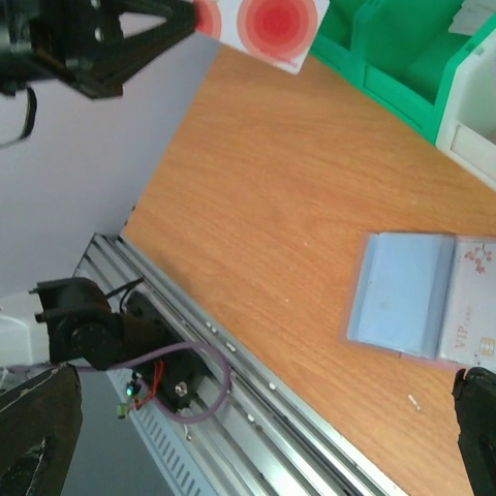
Need the left-right offset of the white VIP card @ <495, 307> wrt the fingertips.
=> 15.9 centimeters to the right
In the approach direction, what's the distance between the fingertips and the white VIP card @ <495, 307>?
=> ~16.4 centimeters
You're looking through the wrist camera. How would you move to aim straight at the red-patched white card @ <274, 31>?
=> 0.4 centimeters to the right, then 8.3 centimeters up
